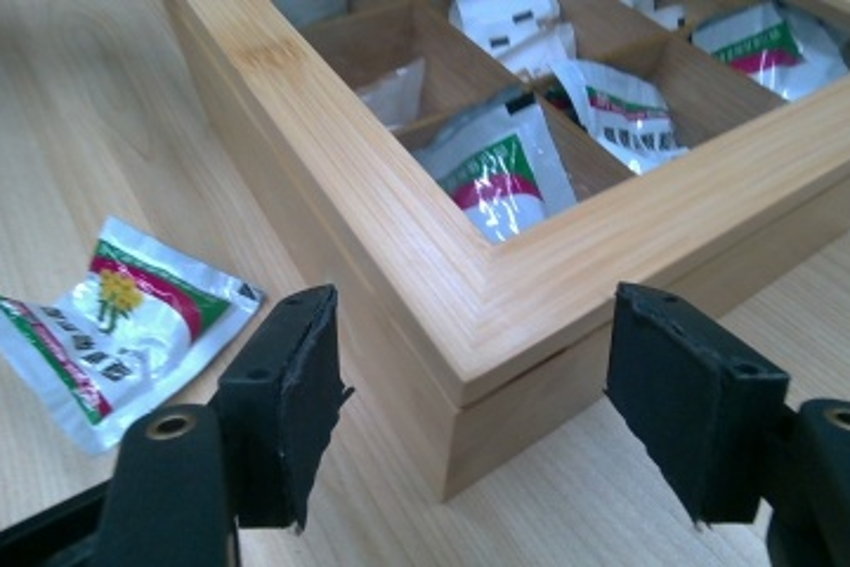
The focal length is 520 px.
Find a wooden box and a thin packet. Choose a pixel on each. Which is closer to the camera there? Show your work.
Wooden box: pixel (475, 317), depth ~ 9.8 cm
Thin packet: pixel (107, 348), depth ~ 17.8 cm
Depths: 9.8 < 17.8
Closer: wooden box
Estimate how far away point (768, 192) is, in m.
0.121
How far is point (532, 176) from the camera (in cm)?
16.4
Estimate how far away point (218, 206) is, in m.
0.236
